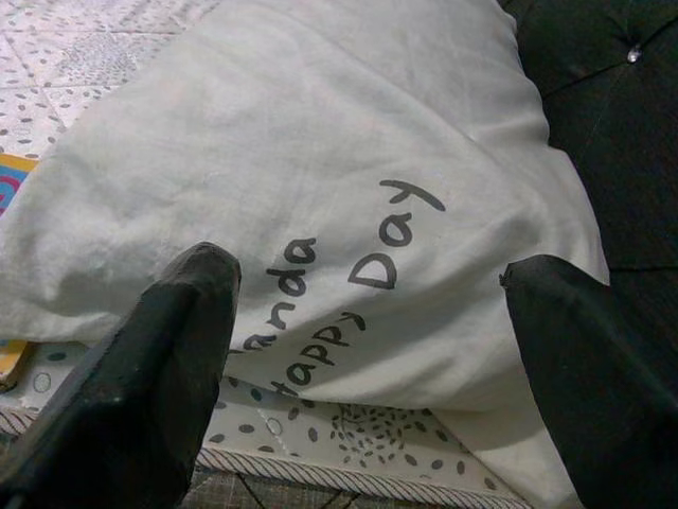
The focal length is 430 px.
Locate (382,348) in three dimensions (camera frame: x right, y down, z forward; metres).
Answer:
(0.024, 0.052, 0.231)

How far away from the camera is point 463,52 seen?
0.300 m

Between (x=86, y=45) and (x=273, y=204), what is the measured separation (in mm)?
401

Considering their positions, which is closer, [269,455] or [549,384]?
[549,384]

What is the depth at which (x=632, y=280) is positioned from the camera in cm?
35.9

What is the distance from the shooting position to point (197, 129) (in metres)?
0.225

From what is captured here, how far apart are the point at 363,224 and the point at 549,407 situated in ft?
0.446

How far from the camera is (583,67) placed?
470 mm

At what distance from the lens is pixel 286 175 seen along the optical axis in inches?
8.47

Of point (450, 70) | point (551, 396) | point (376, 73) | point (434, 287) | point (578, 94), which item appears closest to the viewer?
point (551, 396)

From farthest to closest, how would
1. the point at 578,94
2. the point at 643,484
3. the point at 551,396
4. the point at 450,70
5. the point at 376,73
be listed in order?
the point at 578,94 > the point at 450,70 > the point at 376,73 > the point at 551,396 > the point at 643,484

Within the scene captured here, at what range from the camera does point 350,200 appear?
21.1 cm

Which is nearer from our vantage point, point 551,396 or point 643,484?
point 643,484

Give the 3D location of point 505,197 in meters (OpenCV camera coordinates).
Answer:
(0.080, -0.025, 0.207)

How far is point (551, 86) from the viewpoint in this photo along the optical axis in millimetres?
514

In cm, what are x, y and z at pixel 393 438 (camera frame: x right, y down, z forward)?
(3.6, 12.3, 28.1)

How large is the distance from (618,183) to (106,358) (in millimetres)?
447

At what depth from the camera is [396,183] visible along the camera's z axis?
212 mm

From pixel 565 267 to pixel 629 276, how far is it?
0.343 metres

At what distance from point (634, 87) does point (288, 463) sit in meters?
0.438

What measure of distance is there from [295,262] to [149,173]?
0.088m

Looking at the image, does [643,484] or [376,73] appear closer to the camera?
[643,484]

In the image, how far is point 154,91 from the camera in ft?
0.787
